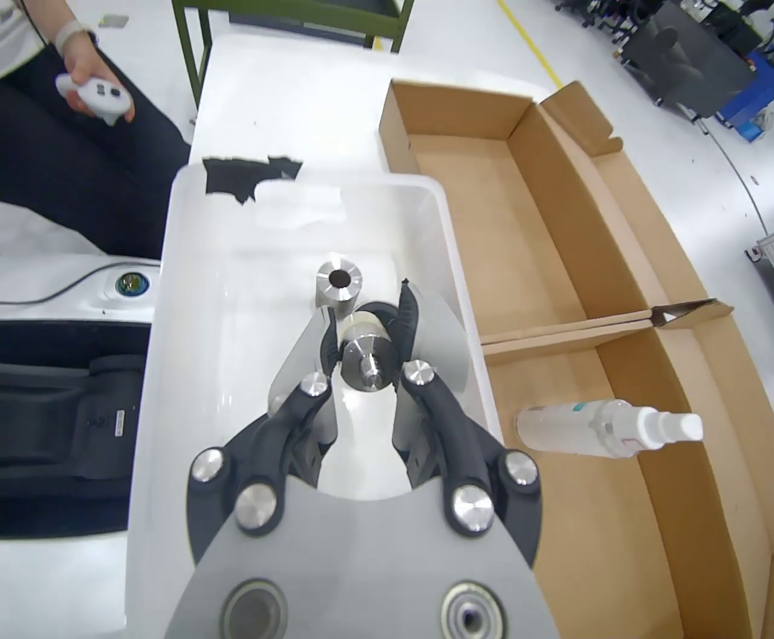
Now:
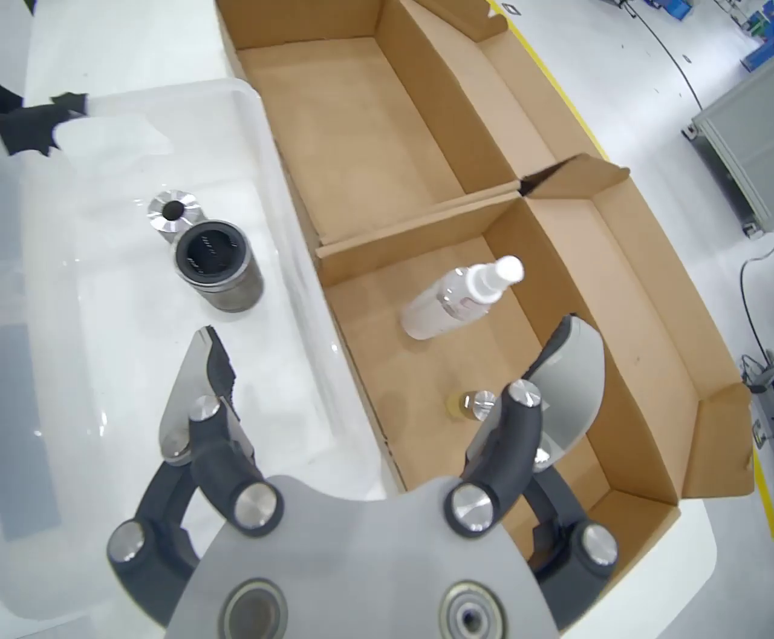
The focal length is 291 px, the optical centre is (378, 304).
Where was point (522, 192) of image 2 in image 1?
[654, 322]
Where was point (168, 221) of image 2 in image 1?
[334, 288]
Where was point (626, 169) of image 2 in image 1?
[731, 308]
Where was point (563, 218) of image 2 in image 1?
[679, 349]
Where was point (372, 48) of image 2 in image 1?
[504, 151]
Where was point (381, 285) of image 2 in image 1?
[497, 381]
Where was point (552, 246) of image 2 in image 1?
[678, 382]
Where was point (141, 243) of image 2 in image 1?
[288, 295]
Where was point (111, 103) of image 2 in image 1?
[317, 175]
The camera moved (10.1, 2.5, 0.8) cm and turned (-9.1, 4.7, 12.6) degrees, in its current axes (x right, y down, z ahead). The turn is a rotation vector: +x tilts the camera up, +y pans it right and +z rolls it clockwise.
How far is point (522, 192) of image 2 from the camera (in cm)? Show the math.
Match in image 1: (654, 322)
Lens distortion: too large to triangulate
Depth by eye ≈ 28.0 cm
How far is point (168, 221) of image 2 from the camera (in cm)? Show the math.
Match in image 1: (334, 288)
Lens distortion: small
With the camera's turn undone = (334, 288) rotated by (9.1, -4.7, -12.6) degrees = (301, 254)
Parallax in x = 301 - 168 = 133 px
Pixels from centre = 301 - 378 = -77 px
Depth = (focal length · move right - pixels from centre · move ahead) / parallax = (291 · 10.1 - (-77) · 0.8) / 133 = (2939.1 - (-61.6)) / 133 = 3000.7 / 133 = 22.6 cm
